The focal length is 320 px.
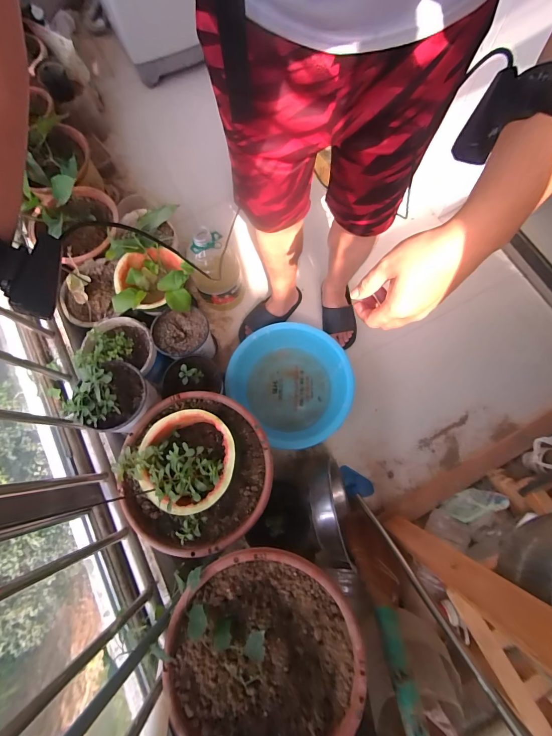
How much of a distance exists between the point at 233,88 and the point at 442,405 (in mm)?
961

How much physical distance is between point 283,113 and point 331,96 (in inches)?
2.69

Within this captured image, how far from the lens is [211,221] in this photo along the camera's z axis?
1208mm

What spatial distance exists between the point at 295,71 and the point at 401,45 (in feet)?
0.407

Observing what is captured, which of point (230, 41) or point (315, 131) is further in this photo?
point (315, 131)

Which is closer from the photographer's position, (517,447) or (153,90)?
(517,447)

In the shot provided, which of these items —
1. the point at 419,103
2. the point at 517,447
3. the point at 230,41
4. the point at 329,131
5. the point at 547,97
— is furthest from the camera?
the point at 517,447

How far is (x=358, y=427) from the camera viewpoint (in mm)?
981

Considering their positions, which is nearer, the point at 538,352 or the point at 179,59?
the point at 538,352

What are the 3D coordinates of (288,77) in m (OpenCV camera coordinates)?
(0.017, -0.375, 0.408)

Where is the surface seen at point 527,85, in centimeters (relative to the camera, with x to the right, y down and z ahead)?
(19.7, -22.2, 24.8)

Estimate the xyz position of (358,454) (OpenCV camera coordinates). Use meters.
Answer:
(0.248, 0.262, 0.958)

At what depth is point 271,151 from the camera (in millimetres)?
501

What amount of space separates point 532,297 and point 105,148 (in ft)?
5.550

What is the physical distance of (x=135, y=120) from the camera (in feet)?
4.598

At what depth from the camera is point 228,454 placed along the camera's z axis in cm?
64.7

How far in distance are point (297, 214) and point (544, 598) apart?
73.9 cm

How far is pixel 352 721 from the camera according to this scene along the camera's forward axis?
1.659 feet

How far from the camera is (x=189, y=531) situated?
0.653 meters

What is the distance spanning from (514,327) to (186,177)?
4.509 ft

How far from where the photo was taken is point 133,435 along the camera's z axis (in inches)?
28.24

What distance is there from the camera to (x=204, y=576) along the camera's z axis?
0.556 meters

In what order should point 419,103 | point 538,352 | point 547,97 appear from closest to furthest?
point 547,97 → point 419,103 → point 538,352
